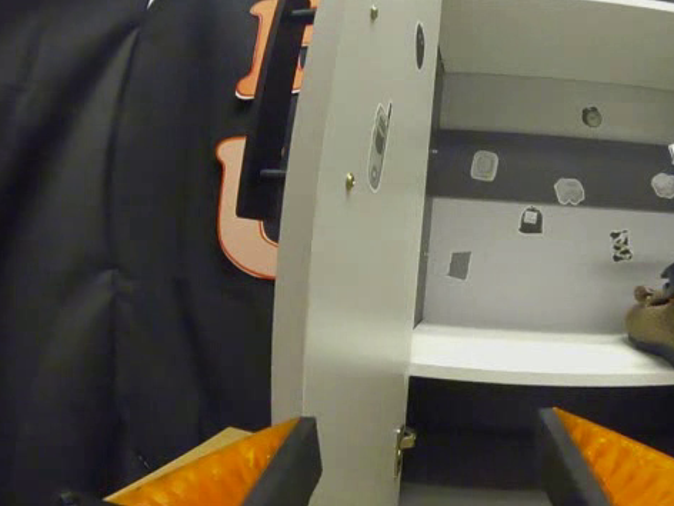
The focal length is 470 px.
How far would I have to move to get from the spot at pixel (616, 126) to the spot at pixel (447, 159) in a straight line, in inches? ~11.4 inches.
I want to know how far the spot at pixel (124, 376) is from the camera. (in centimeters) ~107.5 centimeters.
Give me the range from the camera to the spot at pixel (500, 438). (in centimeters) ~61.6 centimeters.
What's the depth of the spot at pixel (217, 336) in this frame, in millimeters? ~1149 millimeters.
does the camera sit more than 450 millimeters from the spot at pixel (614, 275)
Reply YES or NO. YES.
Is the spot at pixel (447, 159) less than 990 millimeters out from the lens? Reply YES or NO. YES.
